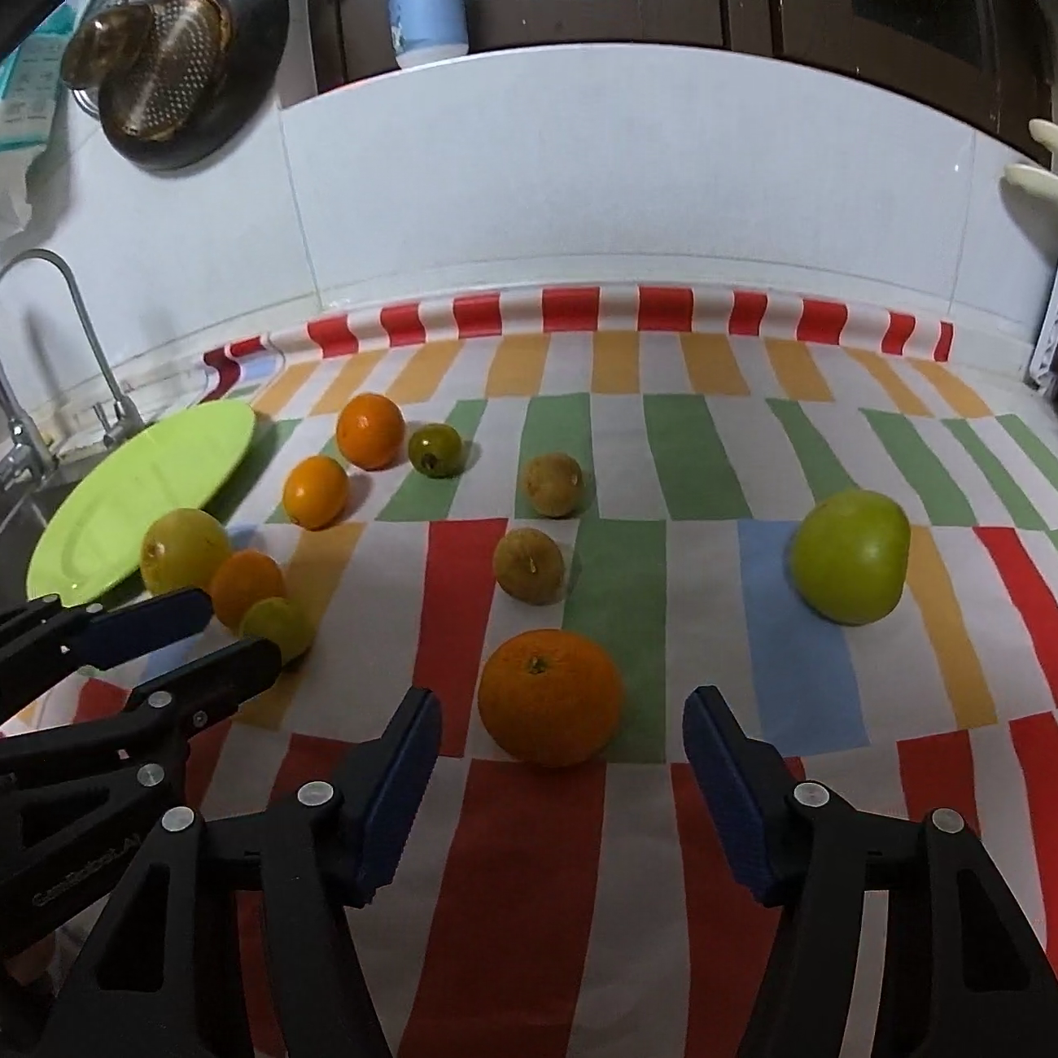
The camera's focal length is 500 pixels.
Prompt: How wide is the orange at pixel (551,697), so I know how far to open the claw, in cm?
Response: 4.1 cm.

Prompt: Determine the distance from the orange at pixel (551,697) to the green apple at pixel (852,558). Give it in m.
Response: 0.108 m.

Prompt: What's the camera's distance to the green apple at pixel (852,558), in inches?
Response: 5.8 in.

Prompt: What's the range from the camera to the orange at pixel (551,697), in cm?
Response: 12.9 cm.

